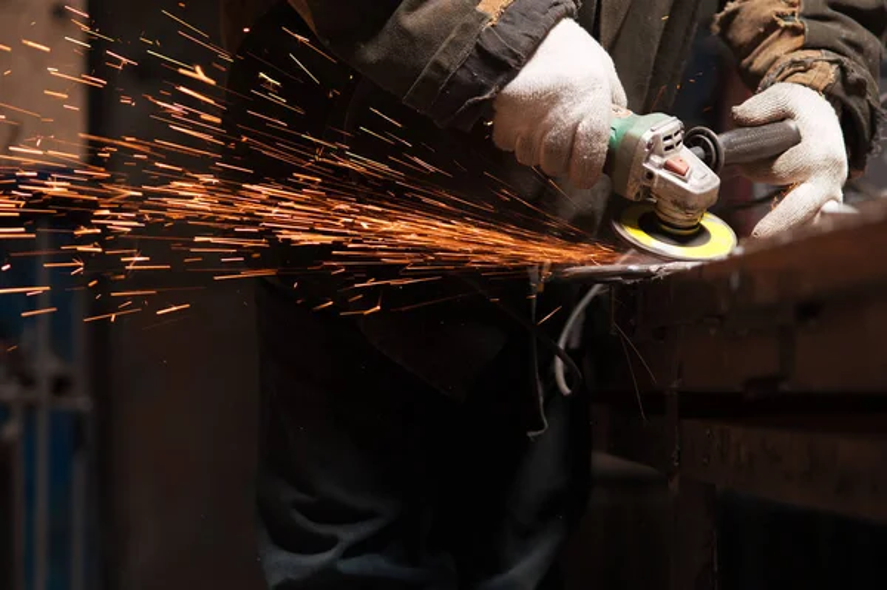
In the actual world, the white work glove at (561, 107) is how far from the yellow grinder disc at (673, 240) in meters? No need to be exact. ~0.2 m
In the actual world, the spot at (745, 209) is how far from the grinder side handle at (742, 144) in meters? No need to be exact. ~0.4 m
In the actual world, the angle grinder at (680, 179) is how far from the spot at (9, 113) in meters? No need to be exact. ~0.9 m
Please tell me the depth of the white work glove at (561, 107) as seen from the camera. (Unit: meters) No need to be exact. ~1.2 m
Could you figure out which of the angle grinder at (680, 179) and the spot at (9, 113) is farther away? The spot at (9, 113)
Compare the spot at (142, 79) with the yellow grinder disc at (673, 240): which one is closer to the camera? The yellow grinder disc at (673, 240)
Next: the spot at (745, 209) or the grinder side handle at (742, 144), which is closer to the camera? The grinder side handle at (742, 144)
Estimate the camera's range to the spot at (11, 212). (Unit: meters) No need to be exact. ~1.7 m
